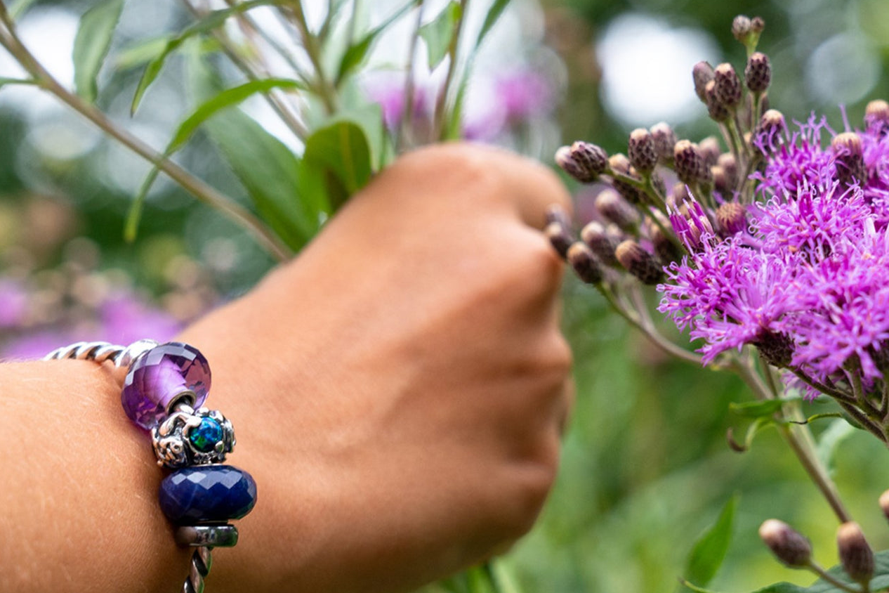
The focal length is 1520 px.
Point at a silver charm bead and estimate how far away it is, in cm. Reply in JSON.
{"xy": [193, 438], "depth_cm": 24.0}
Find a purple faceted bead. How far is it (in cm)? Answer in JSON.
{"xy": [164, 382], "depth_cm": 24.2}
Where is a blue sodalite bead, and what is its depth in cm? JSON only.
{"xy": [208, 494], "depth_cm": 23.5}
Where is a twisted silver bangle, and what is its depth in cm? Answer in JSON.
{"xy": [199, 554], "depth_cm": 24.0}
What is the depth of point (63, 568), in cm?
22.0
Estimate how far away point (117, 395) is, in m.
0.25
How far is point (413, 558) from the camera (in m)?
0.28
